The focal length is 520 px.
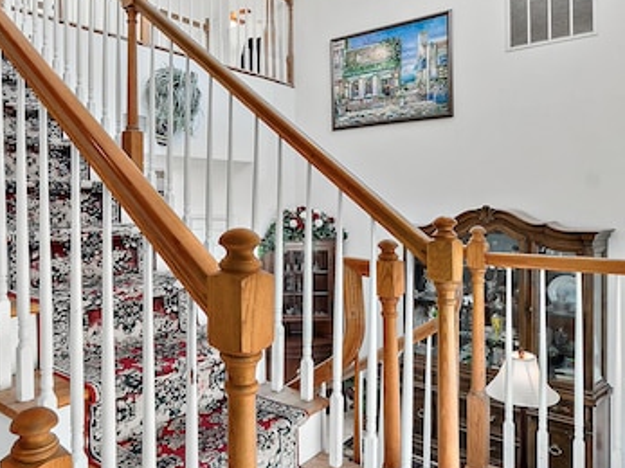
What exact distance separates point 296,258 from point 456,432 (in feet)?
8.77

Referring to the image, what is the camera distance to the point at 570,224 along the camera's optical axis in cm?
357

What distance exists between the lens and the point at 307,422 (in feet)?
5.89

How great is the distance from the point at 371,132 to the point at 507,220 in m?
1.42

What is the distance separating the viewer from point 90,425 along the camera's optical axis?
4.48ft

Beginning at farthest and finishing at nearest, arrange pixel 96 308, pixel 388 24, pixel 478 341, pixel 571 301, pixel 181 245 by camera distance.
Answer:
pixel 388 24 > pixel 571 301 > pixel 478 341 > pixel 96 308 > pixel 181 245

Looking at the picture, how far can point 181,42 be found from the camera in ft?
6.22

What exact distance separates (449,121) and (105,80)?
8.57 ft

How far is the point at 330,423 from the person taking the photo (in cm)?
174

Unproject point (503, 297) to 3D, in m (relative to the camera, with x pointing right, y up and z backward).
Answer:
(1.19, -0.40, -3.50)

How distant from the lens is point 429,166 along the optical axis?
161 inches

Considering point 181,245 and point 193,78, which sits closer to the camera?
point 181,245

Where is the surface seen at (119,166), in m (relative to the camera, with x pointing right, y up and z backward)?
(-0.37, 0.13, -0.93)

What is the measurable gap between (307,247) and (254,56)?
11.8ft

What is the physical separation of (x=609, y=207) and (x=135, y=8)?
3.02 metres

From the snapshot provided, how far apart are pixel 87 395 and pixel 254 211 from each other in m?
0.80

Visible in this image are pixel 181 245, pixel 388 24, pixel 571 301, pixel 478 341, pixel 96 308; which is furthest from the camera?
pixel 388 24

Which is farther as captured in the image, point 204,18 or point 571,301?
point 204,18

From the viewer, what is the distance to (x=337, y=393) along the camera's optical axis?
1689mm

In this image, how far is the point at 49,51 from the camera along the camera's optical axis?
2.53 meters

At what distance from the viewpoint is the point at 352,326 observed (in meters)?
1.87

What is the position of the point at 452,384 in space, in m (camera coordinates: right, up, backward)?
(0.40, -0.44, -1.60)

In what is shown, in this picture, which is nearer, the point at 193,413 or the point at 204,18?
the point at 193,413
